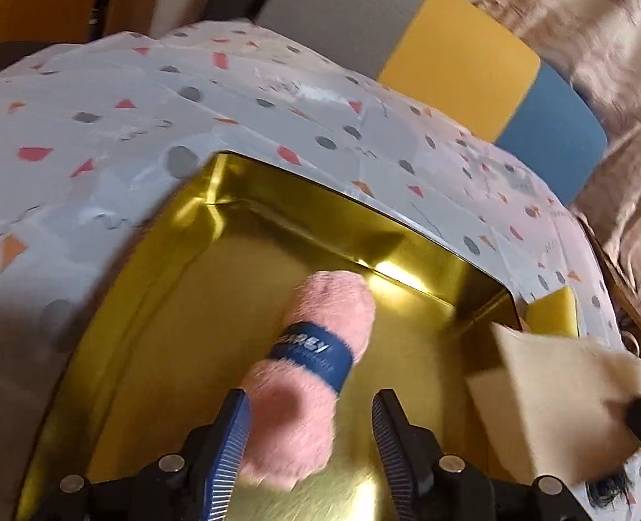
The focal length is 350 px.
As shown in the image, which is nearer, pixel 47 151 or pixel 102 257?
pixel 102 257

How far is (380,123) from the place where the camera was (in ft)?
1.791

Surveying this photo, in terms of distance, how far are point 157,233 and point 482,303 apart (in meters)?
0.276

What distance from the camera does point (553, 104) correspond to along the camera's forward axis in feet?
2.636

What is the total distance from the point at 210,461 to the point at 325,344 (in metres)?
0.109

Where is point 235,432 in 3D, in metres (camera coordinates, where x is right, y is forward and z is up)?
(-0.024, 0.086, -0.048)

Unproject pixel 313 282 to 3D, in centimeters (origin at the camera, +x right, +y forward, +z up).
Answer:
(-0.4, 19.9, -1.2)

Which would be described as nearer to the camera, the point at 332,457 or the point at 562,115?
the point at 332,457

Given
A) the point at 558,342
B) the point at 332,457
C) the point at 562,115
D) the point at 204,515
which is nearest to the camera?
the point at 204,515

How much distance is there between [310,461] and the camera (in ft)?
0.459

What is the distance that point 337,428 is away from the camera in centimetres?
19.1

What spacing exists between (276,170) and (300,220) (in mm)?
47

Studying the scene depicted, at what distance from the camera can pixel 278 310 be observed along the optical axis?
230mm

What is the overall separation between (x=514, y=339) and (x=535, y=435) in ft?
0.176

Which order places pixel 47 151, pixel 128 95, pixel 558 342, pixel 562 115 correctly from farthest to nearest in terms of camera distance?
pixel 562 115, pixel 128 95, pixel 47 151, pixel 558 342

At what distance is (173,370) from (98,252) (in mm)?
95

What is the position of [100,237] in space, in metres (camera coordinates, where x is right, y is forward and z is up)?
(-0.149, 0.201, 0.020)

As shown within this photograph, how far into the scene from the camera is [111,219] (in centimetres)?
21.3

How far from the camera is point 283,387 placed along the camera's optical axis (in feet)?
0.497

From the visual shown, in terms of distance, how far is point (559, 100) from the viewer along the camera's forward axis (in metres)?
0.796

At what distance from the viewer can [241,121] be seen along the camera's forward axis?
1.200 ft

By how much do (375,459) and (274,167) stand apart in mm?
212

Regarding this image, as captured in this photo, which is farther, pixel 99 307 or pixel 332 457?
pixel 332 457
